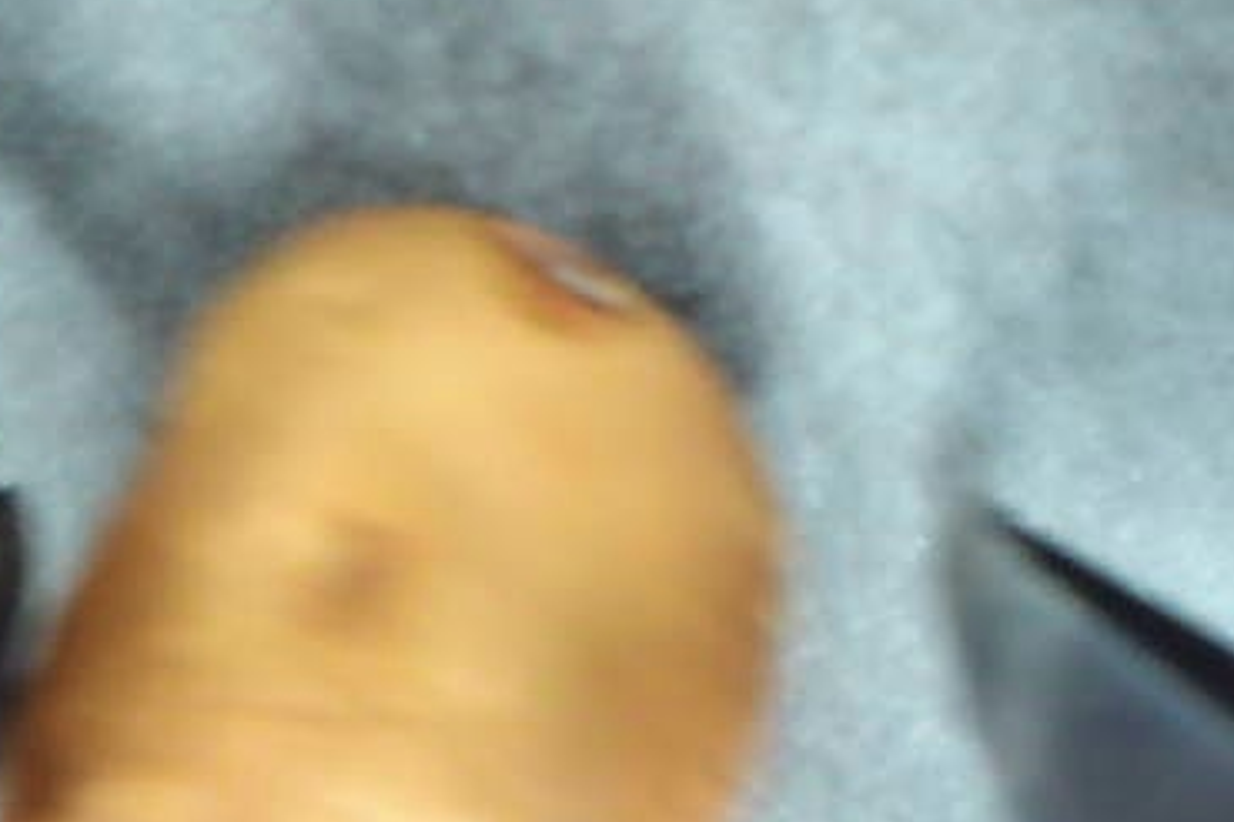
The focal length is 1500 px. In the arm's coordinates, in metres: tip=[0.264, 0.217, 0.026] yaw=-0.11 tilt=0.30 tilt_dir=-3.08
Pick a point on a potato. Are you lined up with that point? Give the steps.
Potato: pixel (399, 606)
Spot straight below the gripper: (510, 526)
Error right in the image ≈ 0.001 m
Error up in the image ≈ 0.012 m, ignoring height (the point only appears below the landing spot because of the viewpoint)
Image right, in the arm's axes = (cos(yaw), sin(yaw)) = (cos(-0.11), sin(-0.11)) = (0.994, -0.110)
Image up, in the arm's axes = (-sin(yaw), cos(yaw)) = (0.110, 0.994)
Move = error right * image right + error up * image up = 0.001 * (0.994, -0.110) + 0.012 * (0.110, 0.994) = (0.002, 0.012) m
New position = tip + move = (0.264, 0.217) + (0.002, 0.012) = (0.266, 0.229) m
Distance to move = sqrt(0.002^2 + 0.012^2) = 0.012 m
Lined up (within 0.02 m)? 0.012 < 0.02, so yes
